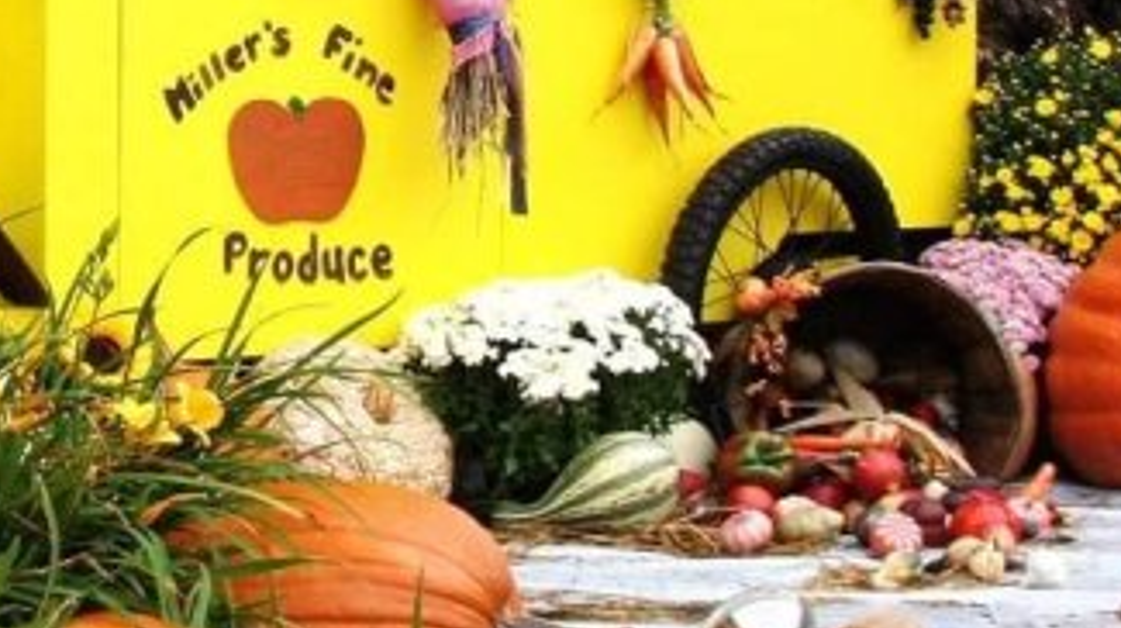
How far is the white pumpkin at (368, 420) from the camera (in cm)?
447.7
